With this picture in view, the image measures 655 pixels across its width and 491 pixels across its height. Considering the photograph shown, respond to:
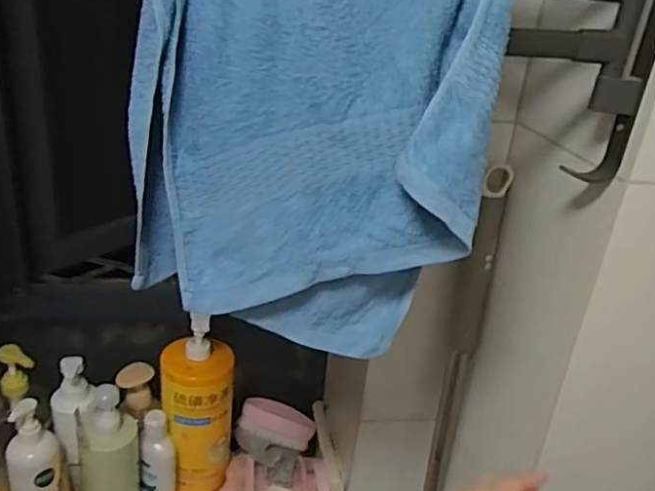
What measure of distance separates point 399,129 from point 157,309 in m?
0.749

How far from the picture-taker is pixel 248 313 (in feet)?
1.568

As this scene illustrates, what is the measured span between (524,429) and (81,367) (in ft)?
1.846

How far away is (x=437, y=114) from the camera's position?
0.432m

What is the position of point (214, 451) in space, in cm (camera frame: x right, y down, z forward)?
(-16.5, 30.0, 89.1)

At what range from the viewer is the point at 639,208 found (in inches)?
20.56

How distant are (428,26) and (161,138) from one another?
0.204 metres

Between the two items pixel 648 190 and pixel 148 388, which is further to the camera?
pixel 148 388

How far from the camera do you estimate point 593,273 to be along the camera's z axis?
0.552 meters

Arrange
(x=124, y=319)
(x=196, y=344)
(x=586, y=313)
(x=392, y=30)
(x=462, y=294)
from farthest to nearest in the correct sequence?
(x=124, y=319) → (x=196, y=344) → (x=462, y=294) → (x=586, y=313) → (x=392, y=30)

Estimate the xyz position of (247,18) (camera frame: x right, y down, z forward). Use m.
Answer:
(-0.056, -0.153, 0.427)

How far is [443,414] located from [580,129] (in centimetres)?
38.2

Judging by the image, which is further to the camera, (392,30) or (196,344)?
(196,344)

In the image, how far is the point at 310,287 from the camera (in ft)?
1.557

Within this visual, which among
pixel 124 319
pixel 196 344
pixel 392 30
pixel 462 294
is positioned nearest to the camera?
pixel 392 30

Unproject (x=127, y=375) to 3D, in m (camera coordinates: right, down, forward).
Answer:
(-0.295, 0.192, 0.894)

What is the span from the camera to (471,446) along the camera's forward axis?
770 millimetres

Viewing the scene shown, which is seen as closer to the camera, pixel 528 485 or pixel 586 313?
pixel 528 485

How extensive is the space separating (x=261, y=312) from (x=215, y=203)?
0.299 ft

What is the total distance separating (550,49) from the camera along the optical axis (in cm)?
47.2

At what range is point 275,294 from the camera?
47.1cm

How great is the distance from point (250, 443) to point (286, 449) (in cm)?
5.7

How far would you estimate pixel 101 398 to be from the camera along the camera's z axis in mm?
786
